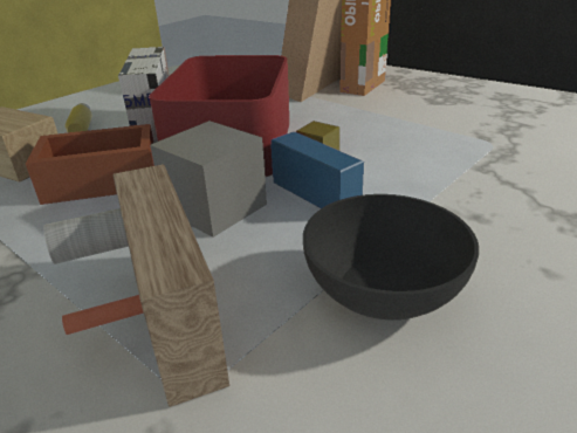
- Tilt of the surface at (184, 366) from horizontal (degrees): 90°
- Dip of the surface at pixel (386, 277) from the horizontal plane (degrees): 0°
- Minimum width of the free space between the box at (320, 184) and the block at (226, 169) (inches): 0.9 inches
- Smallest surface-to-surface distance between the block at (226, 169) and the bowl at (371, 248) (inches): 2.8 inches
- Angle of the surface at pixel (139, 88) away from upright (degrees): 0°
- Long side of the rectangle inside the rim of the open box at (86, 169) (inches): 2.8 inches
